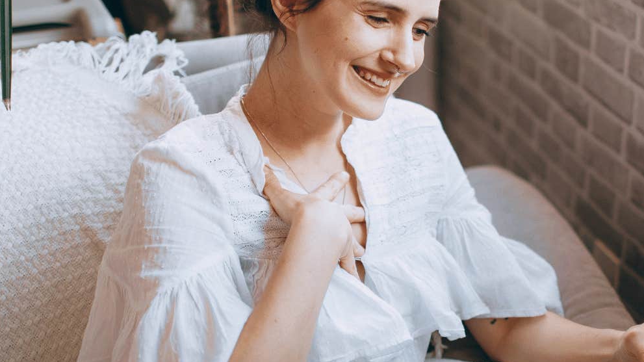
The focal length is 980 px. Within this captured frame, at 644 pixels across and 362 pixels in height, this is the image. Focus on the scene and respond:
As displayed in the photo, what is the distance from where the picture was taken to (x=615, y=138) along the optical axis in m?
1.87

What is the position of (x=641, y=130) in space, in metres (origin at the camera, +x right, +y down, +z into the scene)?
(0.58, -0.09, 1.77)

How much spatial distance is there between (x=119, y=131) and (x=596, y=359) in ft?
2.55

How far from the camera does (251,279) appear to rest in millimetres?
1281

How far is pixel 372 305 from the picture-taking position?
1279mm

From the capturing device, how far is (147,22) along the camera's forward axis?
2.90 m

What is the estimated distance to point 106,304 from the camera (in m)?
1.24

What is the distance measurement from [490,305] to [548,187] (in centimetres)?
84

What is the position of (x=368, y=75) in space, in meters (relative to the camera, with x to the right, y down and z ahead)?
(0.06, -0.13, 1.24)

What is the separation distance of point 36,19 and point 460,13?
1.07m

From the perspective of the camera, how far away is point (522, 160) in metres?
2.32

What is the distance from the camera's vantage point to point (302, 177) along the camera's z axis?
4.40 feet

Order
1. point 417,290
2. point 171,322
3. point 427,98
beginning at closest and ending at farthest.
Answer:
point 171,322 < point 417,290 < point 427,98

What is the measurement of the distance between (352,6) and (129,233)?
39cm

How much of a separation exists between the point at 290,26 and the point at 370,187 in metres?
0.25

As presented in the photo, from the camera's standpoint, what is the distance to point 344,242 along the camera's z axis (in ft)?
3.97

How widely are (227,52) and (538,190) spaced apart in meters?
0.79

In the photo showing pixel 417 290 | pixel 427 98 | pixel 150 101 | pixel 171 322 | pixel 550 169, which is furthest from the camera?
pixel 427 98

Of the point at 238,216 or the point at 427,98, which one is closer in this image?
the point at 238,216

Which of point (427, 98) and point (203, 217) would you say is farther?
point (427, 98)

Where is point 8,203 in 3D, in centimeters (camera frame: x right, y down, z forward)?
(-44, 3, 141)

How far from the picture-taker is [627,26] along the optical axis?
1764 millimetres

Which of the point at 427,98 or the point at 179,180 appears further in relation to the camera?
the point at 427,98
